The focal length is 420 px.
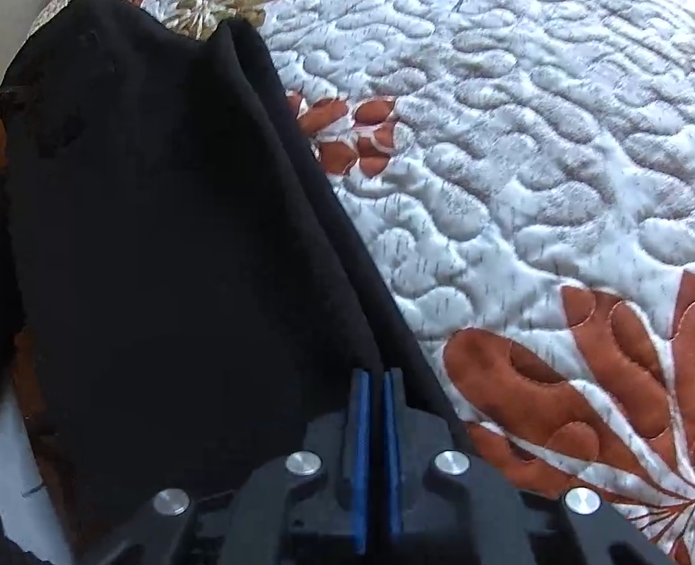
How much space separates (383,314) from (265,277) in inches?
1.97

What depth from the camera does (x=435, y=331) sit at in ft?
0.460

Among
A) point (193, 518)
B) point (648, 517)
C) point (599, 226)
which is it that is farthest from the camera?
point (599, 226)

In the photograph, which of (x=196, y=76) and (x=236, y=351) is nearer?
(x=236, y=351)

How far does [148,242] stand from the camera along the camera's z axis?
0.629ft

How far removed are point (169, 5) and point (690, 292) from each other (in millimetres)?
421

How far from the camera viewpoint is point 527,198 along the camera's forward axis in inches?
5.62

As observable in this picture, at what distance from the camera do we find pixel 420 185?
16.0 centimetres

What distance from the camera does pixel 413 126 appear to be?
0.559 ft

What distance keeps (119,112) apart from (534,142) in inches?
9.72

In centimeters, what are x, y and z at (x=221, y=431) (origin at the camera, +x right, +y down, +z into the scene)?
(-5.0, 5.8, 15.2)

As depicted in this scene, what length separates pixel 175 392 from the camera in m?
0.163

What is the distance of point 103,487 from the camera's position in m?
0.160

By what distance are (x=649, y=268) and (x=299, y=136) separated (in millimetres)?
154

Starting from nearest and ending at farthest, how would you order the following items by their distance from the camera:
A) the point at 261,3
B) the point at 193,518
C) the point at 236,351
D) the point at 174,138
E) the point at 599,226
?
the point at 193,518, the point at 599,226, the point at 236,351, the point at 174,138, the point at 261,3

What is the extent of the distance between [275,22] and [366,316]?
0.661 ft

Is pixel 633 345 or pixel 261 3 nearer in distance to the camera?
pixel 633 345

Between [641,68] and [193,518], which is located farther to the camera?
[641,68]

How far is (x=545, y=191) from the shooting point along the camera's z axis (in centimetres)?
14.1

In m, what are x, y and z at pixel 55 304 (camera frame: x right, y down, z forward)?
(-0.172, 0.013, 0.205)

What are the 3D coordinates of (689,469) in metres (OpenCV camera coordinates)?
(0.112, 0.063, 0.095)

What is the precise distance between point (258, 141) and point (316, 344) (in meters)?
0.095

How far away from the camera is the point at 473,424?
0.130 m
